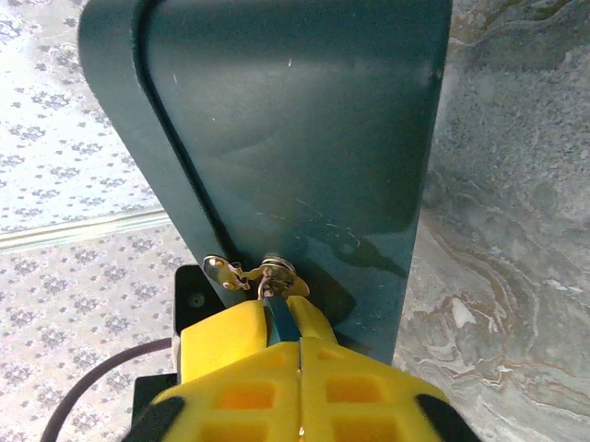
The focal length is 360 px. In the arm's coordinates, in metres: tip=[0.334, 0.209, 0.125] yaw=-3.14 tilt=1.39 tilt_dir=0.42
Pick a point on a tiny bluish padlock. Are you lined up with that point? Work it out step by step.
Tiny bluish padlock: pixel (280, 319)
Where the gripper would land if lowered vertically: right of the picture
Gap right in the picture ≈ -0.011 m
Gap up in the picture ≈ 0.000 m
Picture right, in the arm's axes = (cos(yaw), sin(yaw)) = (cos(-3.14), sin(-3.14)) = (-1.000, -0.002)
Picture up, in the arm's axes = (-sin(yaw), cos(yaw)) = (0.002, -1.000)
Move = gap right × picture right + gap up × picture up = -0.011 × (-1.000, -0.002) + 0.000 × (0.002, -1.000) = (0.011, 0.000) m
Target = tip + move = (0.334, 0.209) + (0.011, 0.000) = (0.345, 0.209) m
Distance to move = √(0.011² + 0.000²) = 0.011 m
Lined up (within 0.02 m)? 0.011 < 0.02, so yes
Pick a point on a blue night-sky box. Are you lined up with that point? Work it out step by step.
Blue night-sky box: pixel (305, 119)
Where the gripper would land if lowered vertically: right of the picture
Gap right in the picture ≈ -0.028 m
Gap up in the picture ≈ 0.053 m
Picture right, in the arm's axes = (cos(yaw), sin(yaw)) = (cos(-3.14), sin(-3.14)) = (-1.000, -0.002)
Picture up, in the arm's axes = (-sin(yaw), cos(yaw)) = (0.002, -1.000)
Move = gap right × picture right + gap up × picture up = -0.028 × (-1.000, -0.002) + 0.053 × (0.002, -1.000) = (0.028, -0.053) m
Target = tip + move = (0.334, 0.209) + (0.028, -0.053) = (0.362, 0.156) m
Distance to move = √(0.028² + (-0.053)²) = 0.060 m
Lined up (within 0.02 m)? 0.060 ≥ 0.02, so no
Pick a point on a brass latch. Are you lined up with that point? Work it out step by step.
Brass latch: pixel (241, 273)
Where the gripper would land if lowered vertically: right of the picture
Gap right in the picture ≈ -0.033 m
Gap up in the picture ≈ -0.006 m
Picture right, in the arm's axes = (cos(yaw), sin(yaw)) = (cos(-3.14), sin(-3.14)) = (-1.000, -0.002)
Picture up, in the arm's axes = (-sin(yaw), cos(yaw)) = (0.002, -1.000)
Move = gap right × picture right + gap up × picture up = -0.033 × (-1.000, -0.002) + (-0.006) × (0.002, -1.000) = (0.033, 0.006) m
Target = tip + move = (0.334, 0.209) + (0.033, 0.006) = (0.367, 0.215) m
Distance to move = √(0.033² + 0.006²) = 0.034 m
Lined up (within 0.02 m)? 0.034 ≥ 0.02, so no
